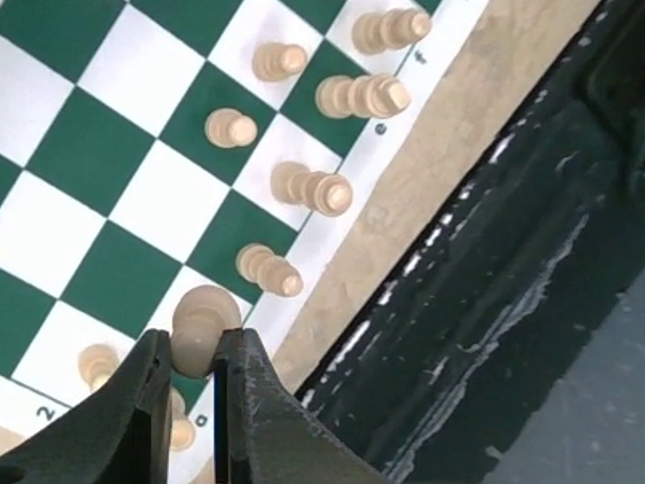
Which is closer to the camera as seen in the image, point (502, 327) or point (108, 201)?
point (108, 201)

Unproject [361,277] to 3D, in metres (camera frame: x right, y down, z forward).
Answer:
(0.016, 0.016, 0.319)

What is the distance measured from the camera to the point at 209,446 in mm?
301

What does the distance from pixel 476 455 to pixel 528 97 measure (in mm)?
178

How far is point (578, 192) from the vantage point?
0.356 meters

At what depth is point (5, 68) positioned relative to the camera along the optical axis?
237 millimetres

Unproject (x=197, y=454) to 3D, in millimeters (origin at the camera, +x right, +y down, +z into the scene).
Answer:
(-55, 93, 300)

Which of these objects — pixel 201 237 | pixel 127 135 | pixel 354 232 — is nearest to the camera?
pixel 127 135

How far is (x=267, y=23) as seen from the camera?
0.906 ft

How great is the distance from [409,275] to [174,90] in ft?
0.449

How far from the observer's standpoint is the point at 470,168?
1.093ft

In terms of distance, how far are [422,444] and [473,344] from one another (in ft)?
0.178

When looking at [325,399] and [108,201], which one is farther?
[325,399]

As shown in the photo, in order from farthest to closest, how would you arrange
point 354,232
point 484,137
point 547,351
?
point 547,351, point 484,137, point 354,232

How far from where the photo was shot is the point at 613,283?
1.230ft

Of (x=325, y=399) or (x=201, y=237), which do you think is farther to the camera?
(x=325, y=399)

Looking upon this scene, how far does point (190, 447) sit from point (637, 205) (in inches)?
9.93

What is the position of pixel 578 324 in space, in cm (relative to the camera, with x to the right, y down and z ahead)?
(12.9, 4.2, 36.9)

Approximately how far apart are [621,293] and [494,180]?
101 mm

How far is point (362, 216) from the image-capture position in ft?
1.028

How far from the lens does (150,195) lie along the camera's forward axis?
269 millimetres

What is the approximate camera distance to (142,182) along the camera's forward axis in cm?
26.6

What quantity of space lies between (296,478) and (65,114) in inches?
8.25
